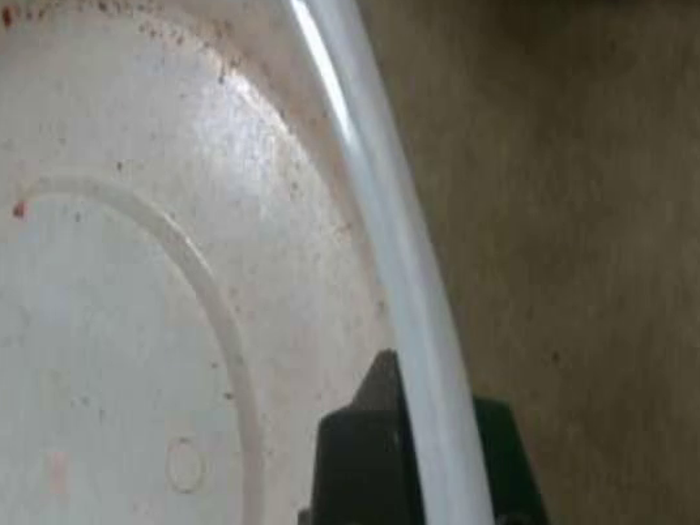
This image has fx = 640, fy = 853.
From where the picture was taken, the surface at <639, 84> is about sixty-seven centimetres away.
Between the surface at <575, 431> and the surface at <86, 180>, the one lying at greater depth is the surface at <575, 431>.
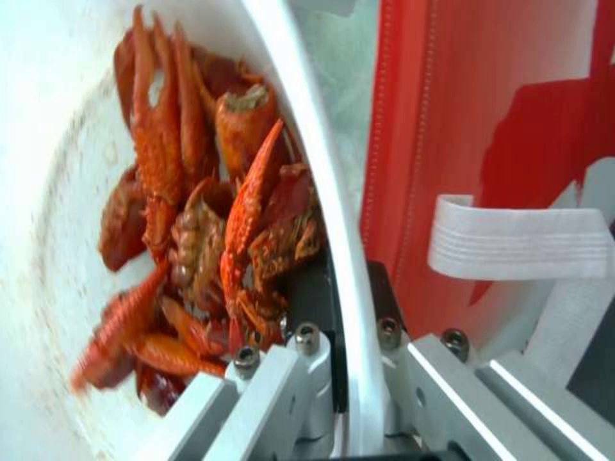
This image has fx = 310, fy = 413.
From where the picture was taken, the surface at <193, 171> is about fourteen centimetres away.
